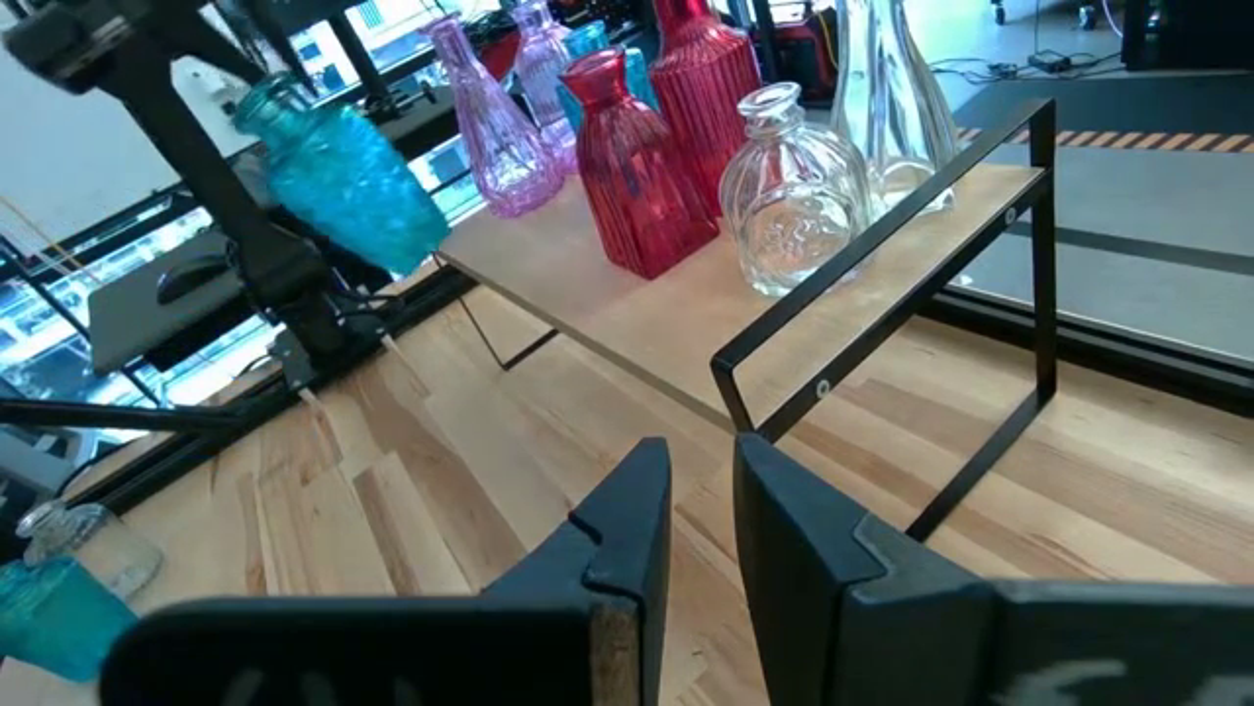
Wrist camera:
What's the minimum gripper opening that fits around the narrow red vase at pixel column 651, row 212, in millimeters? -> About 53 millimeters.
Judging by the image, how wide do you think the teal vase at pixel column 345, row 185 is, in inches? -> About 2.7 inches.
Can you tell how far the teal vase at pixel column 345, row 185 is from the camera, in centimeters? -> About 36.3 centimeters.
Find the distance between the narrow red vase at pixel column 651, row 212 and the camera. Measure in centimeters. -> About 33.7 centimeters.
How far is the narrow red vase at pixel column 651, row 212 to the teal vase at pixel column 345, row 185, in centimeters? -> About 17.9 centimeters.
